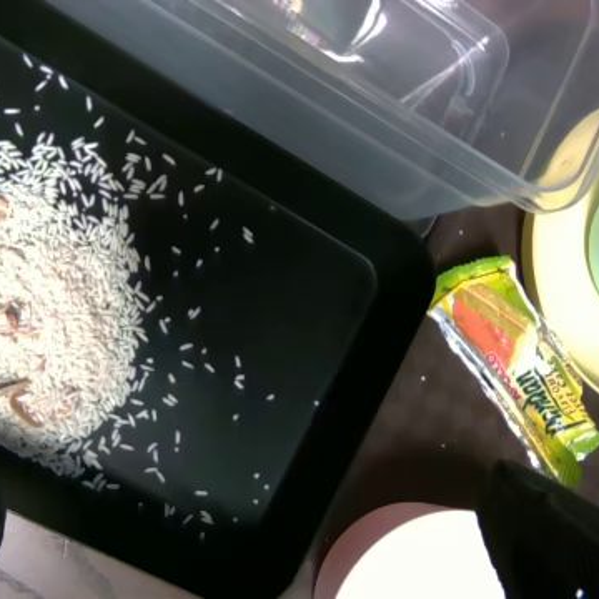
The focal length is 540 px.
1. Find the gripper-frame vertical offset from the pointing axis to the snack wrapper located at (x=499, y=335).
down 7.5cm
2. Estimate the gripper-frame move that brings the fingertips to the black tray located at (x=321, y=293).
right 4.5cm; down 4.9cm; forward 18.4cm
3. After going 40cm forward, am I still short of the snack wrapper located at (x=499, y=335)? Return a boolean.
false
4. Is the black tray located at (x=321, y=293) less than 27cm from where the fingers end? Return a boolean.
true
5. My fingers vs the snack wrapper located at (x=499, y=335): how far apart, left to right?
right 14.6cm
